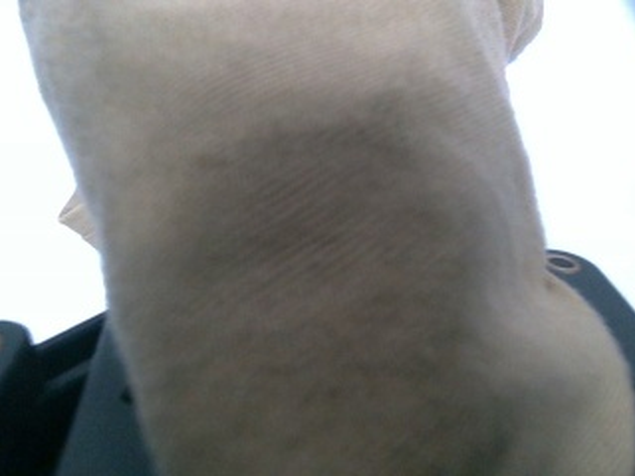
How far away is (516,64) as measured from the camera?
111 mm

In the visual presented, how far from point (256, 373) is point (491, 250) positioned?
32mm

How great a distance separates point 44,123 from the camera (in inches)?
4.55

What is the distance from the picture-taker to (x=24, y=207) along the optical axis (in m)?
0.115

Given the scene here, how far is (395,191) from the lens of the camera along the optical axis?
0.049 m

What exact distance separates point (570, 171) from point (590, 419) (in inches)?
3.01

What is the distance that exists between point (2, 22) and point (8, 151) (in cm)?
3.7

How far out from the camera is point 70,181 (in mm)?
115

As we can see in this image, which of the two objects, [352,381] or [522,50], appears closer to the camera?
[352,381]

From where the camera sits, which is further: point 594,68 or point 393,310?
point 594,68

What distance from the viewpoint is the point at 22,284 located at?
114 millimetres

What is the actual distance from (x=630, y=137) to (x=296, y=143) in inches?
4.01

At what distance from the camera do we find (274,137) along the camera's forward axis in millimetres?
48

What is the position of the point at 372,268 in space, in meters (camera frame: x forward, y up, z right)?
(0.048, -0.003, 0.006)

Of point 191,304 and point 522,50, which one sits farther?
point 522,50

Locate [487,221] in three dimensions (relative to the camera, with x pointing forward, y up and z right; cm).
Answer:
(5.3, 0.2, 2.1)

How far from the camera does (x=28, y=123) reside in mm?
116

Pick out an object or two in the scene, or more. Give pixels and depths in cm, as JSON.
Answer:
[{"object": "cloth", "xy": [306, 246], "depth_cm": 4.7}]
